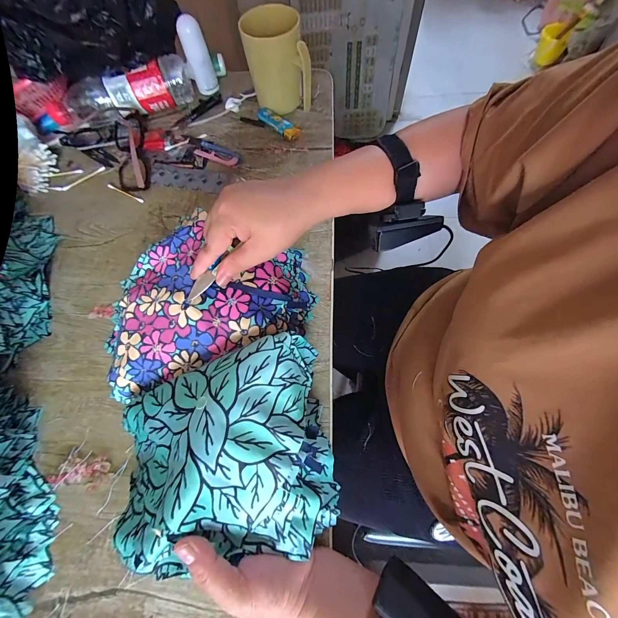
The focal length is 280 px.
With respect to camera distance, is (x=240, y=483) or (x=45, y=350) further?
(x=45, y=350)

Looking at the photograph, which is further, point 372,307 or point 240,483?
point 372,307

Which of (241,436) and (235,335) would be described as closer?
(241,436)

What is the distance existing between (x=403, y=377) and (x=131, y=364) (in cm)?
29.2

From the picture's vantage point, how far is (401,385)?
33.6 centimetres

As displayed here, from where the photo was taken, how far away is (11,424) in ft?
1.017

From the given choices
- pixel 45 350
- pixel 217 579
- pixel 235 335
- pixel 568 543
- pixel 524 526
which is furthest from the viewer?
pixel 45 350

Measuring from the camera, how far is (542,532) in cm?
15.8

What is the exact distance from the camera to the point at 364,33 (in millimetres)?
1078

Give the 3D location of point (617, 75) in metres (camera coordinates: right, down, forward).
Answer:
(0.158, -0.120, 0.146)

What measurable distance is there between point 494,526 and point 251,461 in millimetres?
167

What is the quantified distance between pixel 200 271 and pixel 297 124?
34.5 centimetres

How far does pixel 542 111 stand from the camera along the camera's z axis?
0.644 ft

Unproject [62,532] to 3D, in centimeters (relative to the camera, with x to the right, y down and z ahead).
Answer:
(-24.1, 21.8, 27.7)

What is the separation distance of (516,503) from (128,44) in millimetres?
677

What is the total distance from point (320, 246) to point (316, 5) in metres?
1.195

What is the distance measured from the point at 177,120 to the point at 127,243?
0.250m

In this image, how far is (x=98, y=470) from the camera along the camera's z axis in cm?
29.6

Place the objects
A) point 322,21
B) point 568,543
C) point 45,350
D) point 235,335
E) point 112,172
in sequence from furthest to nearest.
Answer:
1. point 322,21
2. point 112,172
3. point 45,350
4. point 235,335
5. point 568,543

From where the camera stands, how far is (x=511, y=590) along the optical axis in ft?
0.563

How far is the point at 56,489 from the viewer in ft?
0.955

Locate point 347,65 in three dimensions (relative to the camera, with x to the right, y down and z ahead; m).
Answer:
(0.160, -1.007, 1.172)

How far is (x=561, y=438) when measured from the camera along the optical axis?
0.519ft
